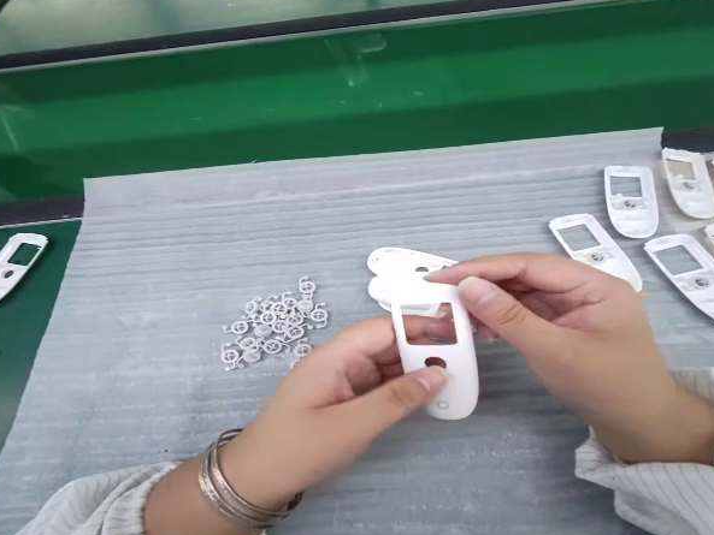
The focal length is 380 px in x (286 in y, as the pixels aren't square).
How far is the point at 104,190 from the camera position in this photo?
353mm

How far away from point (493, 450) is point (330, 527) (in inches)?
4.52

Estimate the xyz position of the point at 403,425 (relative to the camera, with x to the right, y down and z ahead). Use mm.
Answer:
(31, 140, 240)

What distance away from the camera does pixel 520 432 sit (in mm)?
216

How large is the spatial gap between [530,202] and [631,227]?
0.080 metres

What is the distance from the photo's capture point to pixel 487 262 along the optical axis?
17.0 centimetres

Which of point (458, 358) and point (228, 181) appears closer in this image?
point (458, 358)

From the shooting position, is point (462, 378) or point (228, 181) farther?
point (228, 181)

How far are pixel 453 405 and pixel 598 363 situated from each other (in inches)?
2.76

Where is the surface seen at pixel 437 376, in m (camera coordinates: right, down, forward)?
(0.038, 0.068, 0.171)

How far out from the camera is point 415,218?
326 mm

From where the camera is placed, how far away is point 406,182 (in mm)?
343

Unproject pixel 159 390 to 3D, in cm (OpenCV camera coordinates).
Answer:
(-14.3, 12.0, 26.7)

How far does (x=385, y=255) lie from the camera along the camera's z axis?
296 mm

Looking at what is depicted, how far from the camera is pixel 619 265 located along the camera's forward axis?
0.279 metres

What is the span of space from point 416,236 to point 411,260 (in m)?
0.038

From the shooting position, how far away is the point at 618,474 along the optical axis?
0.527 ft

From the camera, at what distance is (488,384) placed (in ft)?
0.775

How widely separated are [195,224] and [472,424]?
30.3 centimetres

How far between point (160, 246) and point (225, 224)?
0.197ft
